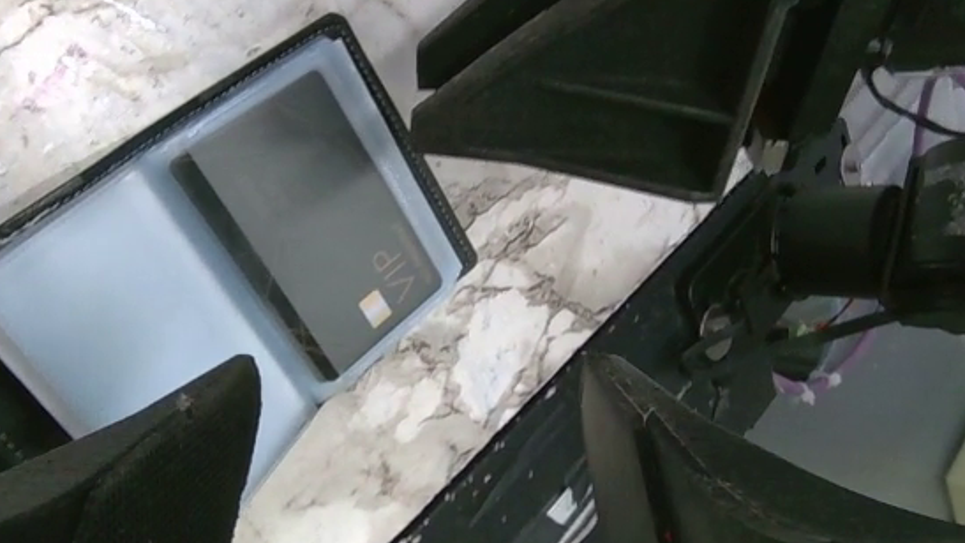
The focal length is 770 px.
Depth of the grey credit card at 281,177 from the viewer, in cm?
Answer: 23.2 centimetres, roughly.
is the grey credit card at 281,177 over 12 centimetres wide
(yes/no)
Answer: No
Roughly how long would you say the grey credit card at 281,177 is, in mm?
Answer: Around 85 millimetres, longest side.
